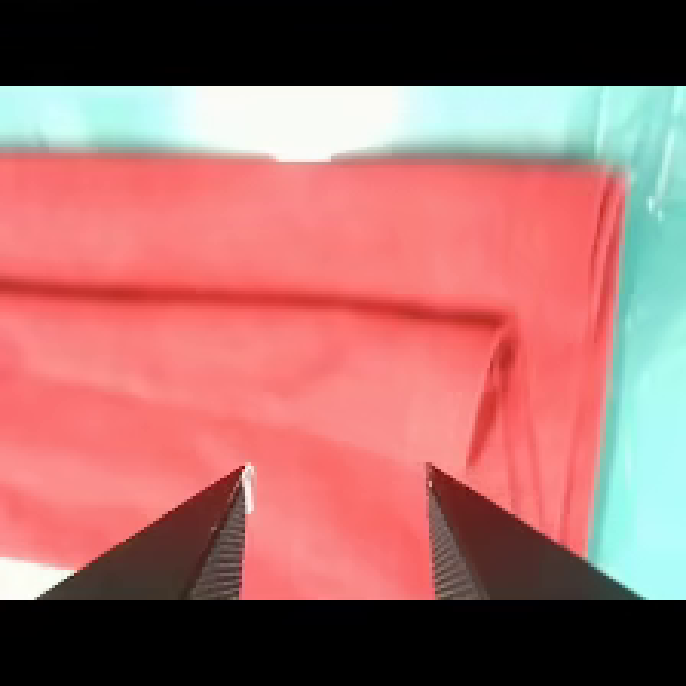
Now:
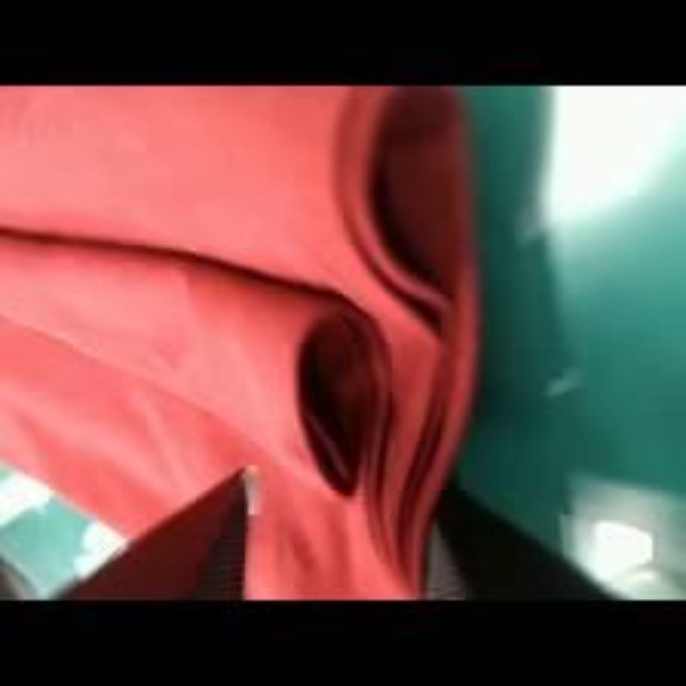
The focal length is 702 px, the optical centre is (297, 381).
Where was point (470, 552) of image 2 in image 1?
on the gripper
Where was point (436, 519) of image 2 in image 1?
on the gripper
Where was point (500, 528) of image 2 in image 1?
on the gripper
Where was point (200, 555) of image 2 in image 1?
on the gripper
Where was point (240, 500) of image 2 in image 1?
on the gripper
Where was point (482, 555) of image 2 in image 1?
on the gripper
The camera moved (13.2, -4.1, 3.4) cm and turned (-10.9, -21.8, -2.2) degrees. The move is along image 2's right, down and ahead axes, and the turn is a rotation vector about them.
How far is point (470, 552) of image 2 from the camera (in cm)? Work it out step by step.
Match in image 1: it moves with the camera, so can't triangulate
Depth ≈ 12.1 cm
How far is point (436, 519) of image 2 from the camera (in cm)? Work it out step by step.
Match in image 1: it moves with the camera, so can't triangulate
Depth ≈ 14.1 cm
